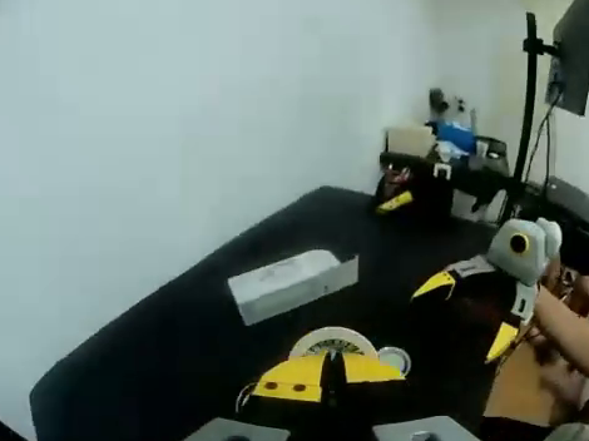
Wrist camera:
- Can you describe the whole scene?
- A black table stands against a pale wall, with a white box and a few round items on it. Yellow-tipped gripper jaws reach in from the bottom, and another gripper with yellow tips is on the right. Assorted clutter sits in the background near a dark pole.
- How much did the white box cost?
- Can't tell from the photo.
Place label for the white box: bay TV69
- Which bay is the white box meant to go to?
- Bay TV69
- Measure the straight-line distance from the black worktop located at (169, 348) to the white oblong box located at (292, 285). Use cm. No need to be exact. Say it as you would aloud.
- Twenty-seven centimetres
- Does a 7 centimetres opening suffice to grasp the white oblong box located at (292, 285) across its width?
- No
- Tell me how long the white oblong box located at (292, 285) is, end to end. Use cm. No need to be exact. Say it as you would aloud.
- Twenty-four centimetres
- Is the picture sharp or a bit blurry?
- It is a bit blurry, with soft edges and little fine detail.
